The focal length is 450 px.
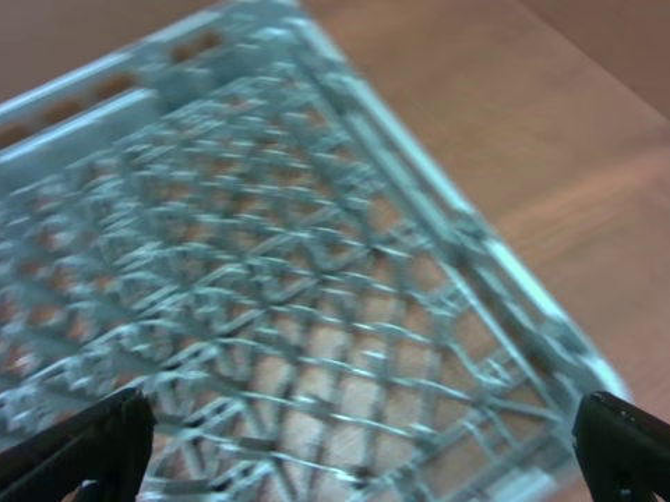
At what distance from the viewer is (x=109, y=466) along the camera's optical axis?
0.274 feet

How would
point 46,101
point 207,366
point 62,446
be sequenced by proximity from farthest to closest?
point 46,101
point 207,366
point 62,446

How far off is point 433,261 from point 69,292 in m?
0.334

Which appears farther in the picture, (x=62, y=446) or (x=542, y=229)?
(x=542, y=229)

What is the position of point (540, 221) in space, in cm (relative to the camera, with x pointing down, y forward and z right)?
(-2.7, 40.0, 18.7)

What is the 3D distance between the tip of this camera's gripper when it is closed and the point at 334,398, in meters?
0.279

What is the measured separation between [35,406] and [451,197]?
1.223 feet

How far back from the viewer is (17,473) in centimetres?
6.3

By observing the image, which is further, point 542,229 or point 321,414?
point 542,229

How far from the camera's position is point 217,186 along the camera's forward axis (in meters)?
0.461

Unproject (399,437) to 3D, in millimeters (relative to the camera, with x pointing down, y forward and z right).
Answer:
(140, 339, 49)

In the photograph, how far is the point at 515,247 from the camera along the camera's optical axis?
392mm

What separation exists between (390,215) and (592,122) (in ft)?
0.748

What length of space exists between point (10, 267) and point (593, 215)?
0.544 metres

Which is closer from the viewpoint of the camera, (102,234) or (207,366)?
(207,366)

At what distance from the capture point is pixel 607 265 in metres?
0.373

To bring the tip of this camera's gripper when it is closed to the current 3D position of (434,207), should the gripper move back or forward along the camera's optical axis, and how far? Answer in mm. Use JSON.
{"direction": "forward", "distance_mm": 253}

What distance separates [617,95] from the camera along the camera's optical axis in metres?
0.446

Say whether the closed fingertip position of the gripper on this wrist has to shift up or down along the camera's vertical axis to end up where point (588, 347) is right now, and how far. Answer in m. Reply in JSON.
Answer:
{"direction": "down", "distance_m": 0.023}

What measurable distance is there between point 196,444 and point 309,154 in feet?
0.926

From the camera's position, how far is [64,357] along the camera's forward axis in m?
0.401

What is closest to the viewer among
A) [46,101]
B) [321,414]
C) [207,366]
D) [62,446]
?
[62,446]

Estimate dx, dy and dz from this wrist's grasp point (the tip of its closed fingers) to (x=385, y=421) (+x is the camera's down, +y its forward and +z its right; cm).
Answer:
(9.7, 25.2, 3.4)

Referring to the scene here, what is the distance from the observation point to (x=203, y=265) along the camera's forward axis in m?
0.423

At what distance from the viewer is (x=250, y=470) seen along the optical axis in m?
0.341

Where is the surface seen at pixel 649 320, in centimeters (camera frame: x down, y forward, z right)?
(5.6, 35.0, 25.5)

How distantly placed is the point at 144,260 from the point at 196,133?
148mm
